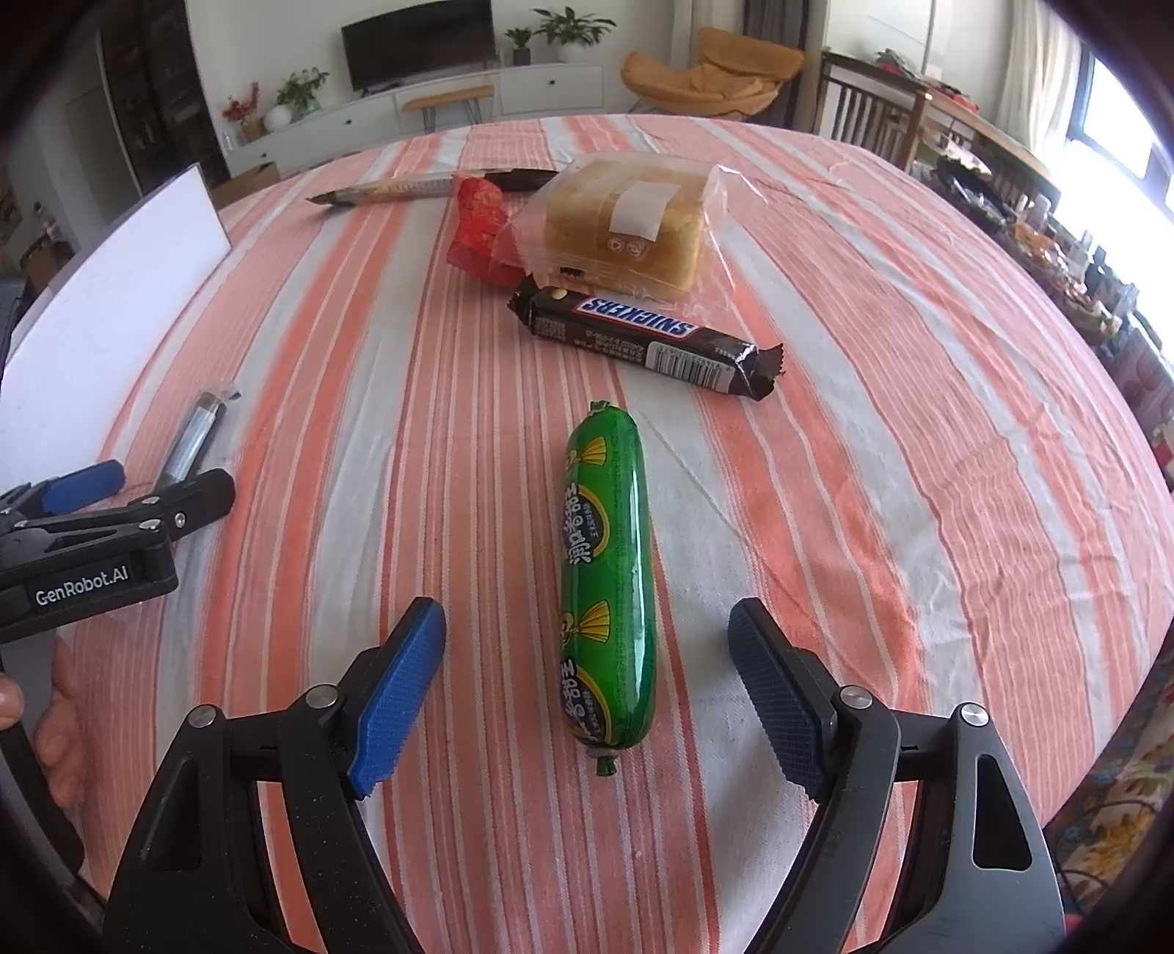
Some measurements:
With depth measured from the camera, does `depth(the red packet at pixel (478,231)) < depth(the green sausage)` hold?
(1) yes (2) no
2

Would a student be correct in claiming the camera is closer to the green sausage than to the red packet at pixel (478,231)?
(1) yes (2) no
1

